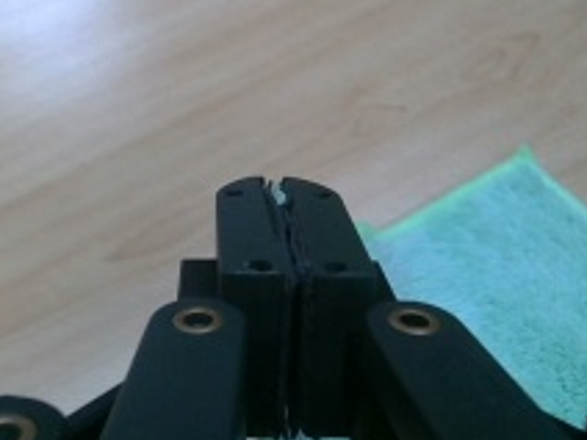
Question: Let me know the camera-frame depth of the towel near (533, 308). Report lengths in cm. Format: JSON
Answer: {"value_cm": 24.0}

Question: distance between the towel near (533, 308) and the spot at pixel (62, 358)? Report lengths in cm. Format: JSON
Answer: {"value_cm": 17.8}

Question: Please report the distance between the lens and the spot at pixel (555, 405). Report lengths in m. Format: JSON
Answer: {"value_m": 0.220}

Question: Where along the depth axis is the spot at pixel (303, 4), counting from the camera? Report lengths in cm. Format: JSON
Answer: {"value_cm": 32.7}

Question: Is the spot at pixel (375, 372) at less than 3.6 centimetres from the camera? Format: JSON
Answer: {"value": false}

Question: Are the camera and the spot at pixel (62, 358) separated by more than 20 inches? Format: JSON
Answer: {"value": false}

